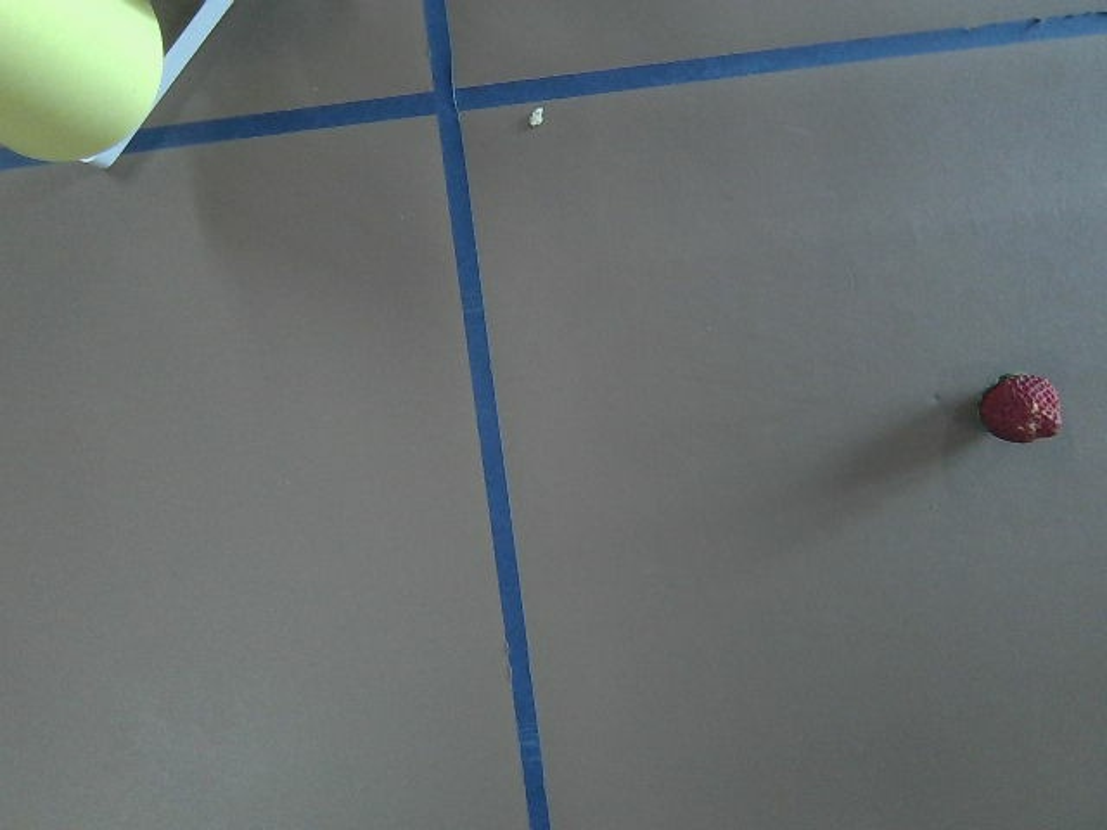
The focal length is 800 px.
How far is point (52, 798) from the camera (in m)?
0.385
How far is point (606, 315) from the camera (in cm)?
36.5
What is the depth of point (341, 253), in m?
0.362
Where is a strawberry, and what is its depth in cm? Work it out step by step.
Pixel: (1021, 407)
Opposite edges: (1020, 374), (1020, 441)
Size in the image = 441 - 374 = 67 px
Real size ≈ 2.9 cm
Distance from the camera = focal length * real size / size in the image = 800 * 2.9 / 67 = 34.6 cm
